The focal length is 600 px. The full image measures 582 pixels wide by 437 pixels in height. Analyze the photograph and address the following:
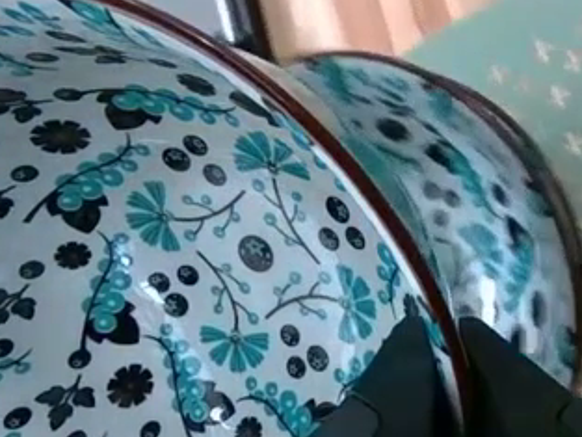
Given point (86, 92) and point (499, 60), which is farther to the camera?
point (499, 60)

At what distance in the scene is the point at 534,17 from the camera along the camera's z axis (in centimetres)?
18.4

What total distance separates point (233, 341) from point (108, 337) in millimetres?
35

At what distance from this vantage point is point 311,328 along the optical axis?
0.151 meters

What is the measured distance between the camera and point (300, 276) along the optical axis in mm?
151

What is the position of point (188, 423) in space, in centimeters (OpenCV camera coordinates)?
(-2.6, 5.4, 16.4)

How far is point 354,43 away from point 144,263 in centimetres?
29.9

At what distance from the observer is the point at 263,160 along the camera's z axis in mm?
144

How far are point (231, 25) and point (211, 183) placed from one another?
333 mm

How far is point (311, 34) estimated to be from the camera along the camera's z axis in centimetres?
45.3

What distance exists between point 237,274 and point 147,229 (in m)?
0.027

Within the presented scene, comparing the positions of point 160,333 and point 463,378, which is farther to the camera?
point 160,333

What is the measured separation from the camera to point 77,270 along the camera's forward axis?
172mm

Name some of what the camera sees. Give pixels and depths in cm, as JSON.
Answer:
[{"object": "patterned mini bowl", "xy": [116, 225], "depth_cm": 17.0}]

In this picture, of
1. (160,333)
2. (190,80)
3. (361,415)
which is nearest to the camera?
(361,415)

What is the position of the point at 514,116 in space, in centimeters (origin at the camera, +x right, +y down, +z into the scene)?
(7.2, -3.3, 18.8)

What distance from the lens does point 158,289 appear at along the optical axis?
170mm

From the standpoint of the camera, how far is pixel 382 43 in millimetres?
409
